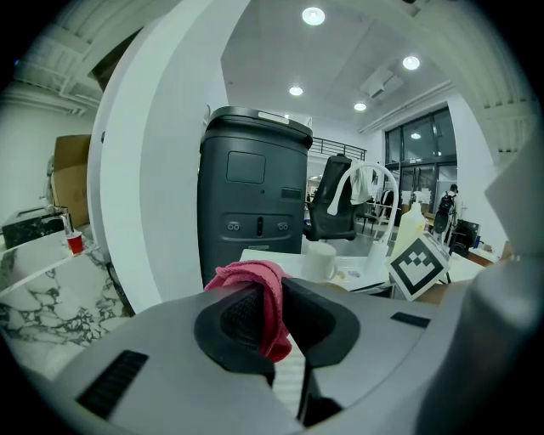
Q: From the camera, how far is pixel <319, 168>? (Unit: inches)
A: Approx. 216.4 in
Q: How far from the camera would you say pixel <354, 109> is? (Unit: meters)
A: Approx. 4.037 m
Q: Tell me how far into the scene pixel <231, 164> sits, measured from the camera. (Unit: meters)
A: Approx. 0.490 m
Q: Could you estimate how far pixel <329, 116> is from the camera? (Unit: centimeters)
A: Approx. 467.5 cm
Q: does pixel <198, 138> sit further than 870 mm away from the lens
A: No
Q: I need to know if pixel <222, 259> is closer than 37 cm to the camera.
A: No
